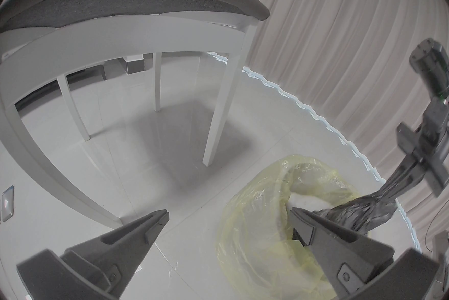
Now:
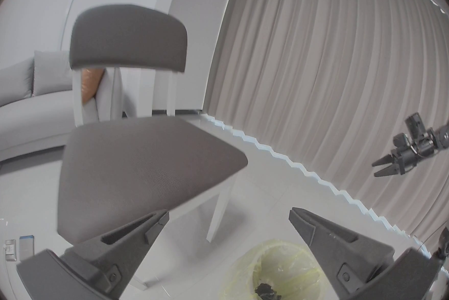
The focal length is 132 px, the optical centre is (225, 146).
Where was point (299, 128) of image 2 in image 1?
[312, 66]
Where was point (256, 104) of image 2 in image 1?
[265, 37]
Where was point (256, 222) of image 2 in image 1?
[263, 150]
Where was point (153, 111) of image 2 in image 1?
hidden
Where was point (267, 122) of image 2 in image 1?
[276, 57]
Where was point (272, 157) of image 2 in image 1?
[280, 95]
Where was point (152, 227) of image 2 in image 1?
on the gripper
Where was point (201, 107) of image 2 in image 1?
hidden
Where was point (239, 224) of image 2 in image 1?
[243, 150]
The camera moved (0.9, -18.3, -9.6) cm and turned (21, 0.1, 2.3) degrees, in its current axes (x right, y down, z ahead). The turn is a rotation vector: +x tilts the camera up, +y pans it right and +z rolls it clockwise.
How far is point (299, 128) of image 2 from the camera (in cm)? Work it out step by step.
Same point in image 1: (312, 66)
Lens distortion: too large to triangulate
Depth by eye ≈ 132.1 cm
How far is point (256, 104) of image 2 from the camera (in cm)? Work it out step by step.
Same point in image 1: (265, 37)
Lens distortion: too large to triangulate
Depth by eye ≈ 157.1 cm
